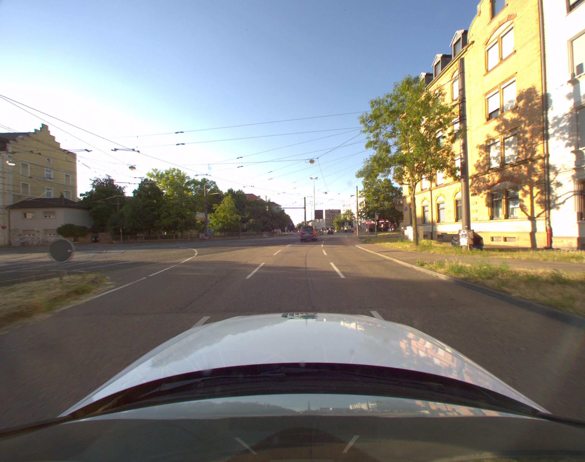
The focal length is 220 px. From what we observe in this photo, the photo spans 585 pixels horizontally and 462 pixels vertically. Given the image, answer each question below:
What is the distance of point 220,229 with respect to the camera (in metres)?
45.4

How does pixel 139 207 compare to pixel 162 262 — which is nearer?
pixel 162 262

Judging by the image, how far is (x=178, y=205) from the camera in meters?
40.5

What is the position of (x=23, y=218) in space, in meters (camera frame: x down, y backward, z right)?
(-1.92, -37.29, -46.59)

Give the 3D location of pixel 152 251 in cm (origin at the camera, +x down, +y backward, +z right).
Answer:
(169, -1751, -1153)

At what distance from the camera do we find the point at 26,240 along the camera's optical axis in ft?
122

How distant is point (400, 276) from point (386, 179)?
12695mm

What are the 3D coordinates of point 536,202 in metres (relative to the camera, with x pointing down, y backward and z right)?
(-1.57, -12.69, 13.90)

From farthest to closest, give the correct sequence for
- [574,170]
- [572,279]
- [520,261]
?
[574,170]
[520,261]
[572,279]

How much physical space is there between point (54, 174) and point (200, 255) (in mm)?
55126

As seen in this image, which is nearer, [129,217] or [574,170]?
[574,170]

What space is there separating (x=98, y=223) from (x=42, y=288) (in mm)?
47011

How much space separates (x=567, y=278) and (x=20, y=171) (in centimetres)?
6608

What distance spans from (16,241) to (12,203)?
665 centimetres

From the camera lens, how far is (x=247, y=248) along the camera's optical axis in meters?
17.2

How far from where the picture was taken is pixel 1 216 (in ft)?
121

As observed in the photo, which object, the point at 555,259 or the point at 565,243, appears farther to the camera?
the point at 565,243

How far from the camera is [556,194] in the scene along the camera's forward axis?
1180 cm

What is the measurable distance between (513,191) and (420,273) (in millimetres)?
13316

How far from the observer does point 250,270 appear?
8.11 metres

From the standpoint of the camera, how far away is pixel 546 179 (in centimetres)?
1218

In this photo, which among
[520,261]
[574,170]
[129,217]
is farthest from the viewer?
[129,217]

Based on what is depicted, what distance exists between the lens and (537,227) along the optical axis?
1269 cm
